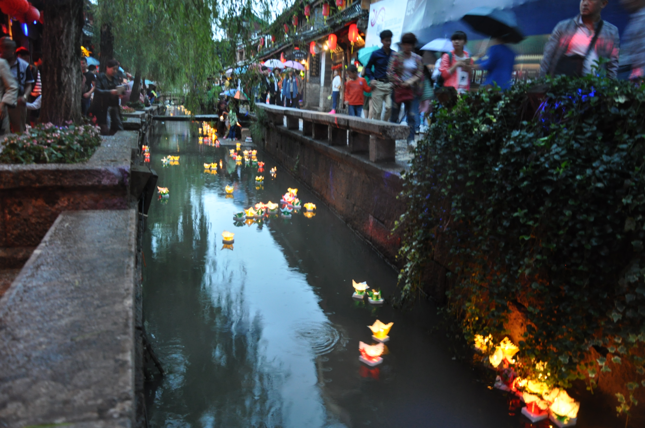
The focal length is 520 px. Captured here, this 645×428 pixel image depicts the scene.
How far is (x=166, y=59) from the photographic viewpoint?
12.1 meters

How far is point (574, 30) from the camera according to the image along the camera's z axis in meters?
4.73

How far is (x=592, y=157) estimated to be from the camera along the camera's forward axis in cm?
254

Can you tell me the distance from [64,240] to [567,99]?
2.69 metres

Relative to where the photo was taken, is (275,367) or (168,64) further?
(168,64)

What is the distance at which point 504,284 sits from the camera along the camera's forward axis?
2908 millimetres

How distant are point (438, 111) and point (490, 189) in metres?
1.14

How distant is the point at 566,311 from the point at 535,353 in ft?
1.07

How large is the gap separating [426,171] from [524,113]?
3.16 ft

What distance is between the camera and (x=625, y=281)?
2.23m

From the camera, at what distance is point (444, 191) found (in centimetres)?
361

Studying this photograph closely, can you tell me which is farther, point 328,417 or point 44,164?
point 44,164

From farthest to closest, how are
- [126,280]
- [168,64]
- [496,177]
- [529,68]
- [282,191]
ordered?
[168,64], [282,191], [529,68], [496,177], [126,280]

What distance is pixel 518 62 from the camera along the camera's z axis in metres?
7.06

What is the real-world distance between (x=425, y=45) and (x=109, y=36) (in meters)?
8.23

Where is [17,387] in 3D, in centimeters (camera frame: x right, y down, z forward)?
(-79, 45, 134)

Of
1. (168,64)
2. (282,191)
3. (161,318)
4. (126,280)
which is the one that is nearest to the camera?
(126,280)

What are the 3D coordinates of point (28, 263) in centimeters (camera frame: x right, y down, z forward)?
(-126, 21, 221)

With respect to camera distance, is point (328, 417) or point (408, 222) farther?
point (408, 222)

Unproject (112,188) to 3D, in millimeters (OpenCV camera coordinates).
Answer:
(-1316, -163, 3254)

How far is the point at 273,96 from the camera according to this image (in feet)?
73.2

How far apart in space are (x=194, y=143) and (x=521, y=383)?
14561mm

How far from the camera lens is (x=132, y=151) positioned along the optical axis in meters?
5.75
